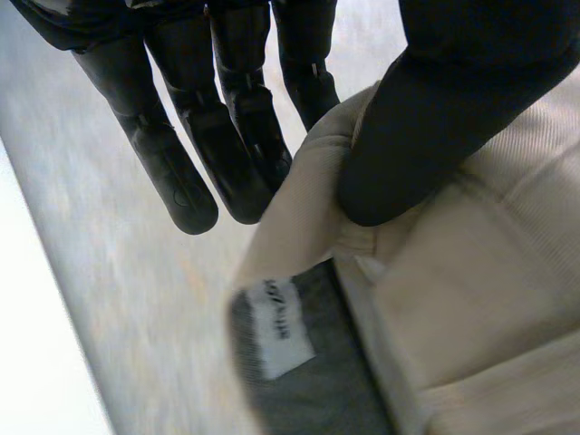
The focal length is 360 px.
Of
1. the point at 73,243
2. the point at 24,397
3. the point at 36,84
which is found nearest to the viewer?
the point at 24,397

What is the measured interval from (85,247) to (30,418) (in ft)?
0.94

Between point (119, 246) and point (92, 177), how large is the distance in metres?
0.17

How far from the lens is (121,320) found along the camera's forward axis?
617 mm

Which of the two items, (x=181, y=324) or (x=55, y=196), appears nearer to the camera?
(x=181, y=324)

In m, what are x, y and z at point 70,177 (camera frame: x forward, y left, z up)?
(0.735, 0.460, 0.091)

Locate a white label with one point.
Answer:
[282, 327]

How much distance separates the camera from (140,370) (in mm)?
583

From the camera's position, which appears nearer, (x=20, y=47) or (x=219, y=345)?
(x=219, y=345)

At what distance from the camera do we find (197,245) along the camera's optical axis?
638 mm

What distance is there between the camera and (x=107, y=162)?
0.73m

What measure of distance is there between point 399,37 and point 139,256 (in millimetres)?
661

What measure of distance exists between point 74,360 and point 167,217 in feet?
0.95

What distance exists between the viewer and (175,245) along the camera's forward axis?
2.118 feet

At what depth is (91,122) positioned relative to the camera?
2.533 feet

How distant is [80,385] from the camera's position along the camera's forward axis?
1.934ft

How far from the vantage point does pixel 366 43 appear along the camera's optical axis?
71.9cm

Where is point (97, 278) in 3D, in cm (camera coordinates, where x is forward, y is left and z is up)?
(65.1, 35.6, -10.7)
